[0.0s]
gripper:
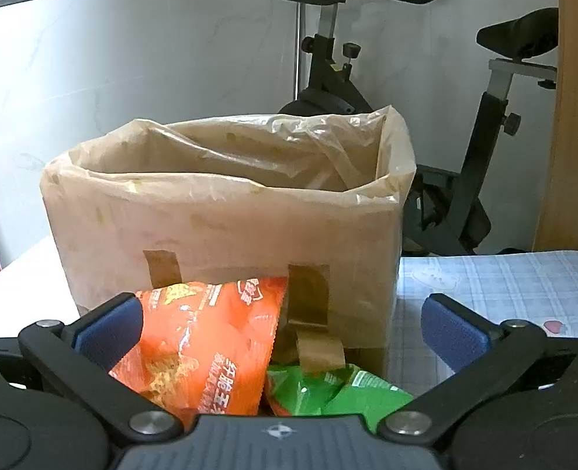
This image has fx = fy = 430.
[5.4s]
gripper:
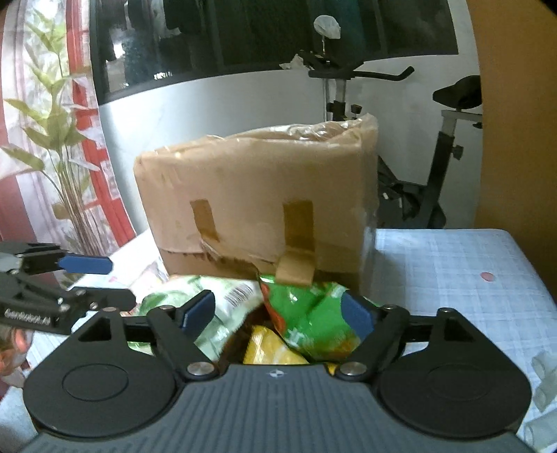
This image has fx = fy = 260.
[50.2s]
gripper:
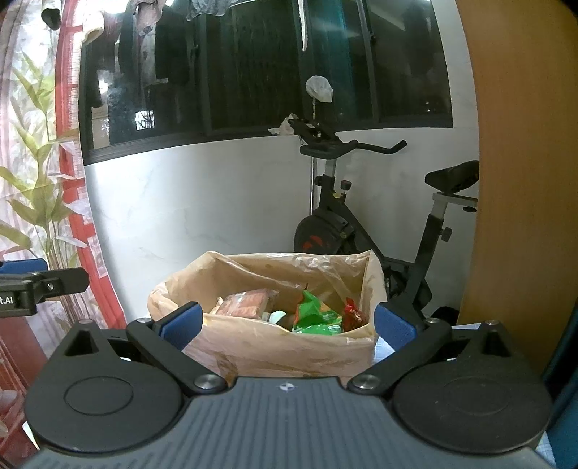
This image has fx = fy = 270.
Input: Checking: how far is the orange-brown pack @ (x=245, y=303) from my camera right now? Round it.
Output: Approximately 45 cm.
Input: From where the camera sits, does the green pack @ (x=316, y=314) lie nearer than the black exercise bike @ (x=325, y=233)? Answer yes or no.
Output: Yes.
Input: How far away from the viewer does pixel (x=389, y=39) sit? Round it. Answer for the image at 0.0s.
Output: Approximately 151 cm.
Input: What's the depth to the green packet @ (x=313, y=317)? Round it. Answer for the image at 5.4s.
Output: Approximately 21 cm.
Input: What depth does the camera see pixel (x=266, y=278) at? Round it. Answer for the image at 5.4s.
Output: Approximately 22 cm.
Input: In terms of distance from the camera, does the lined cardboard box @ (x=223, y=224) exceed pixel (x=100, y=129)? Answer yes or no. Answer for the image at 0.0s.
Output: No.
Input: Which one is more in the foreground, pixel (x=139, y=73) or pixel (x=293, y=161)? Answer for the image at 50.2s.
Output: Pixel (x=139, y=73).
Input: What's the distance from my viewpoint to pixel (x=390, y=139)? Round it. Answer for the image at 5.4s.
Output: Approximately 138 cm.
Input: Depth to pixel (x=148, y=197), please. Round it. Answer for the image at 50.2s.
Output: Approximately 125 cm.
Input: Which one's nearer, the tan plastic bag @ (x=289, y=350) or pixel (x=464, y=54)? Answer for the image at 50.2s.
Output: The tan plastic bag @ (x=289, y=350).
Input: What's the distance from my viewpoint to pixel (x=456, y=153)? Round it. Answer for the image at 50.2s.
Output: Approximately 106 cm.
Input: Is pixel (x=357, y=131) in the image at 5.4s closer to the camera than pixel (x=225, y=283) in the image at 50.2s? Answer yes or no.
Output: Yes.
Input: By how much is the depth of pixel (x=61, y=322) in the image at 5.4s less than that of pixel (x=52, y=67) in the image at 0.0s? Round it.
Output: 106 cm.
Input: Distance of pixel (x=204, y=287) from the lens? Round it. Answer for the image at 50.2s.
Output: Approximately 48 cm.
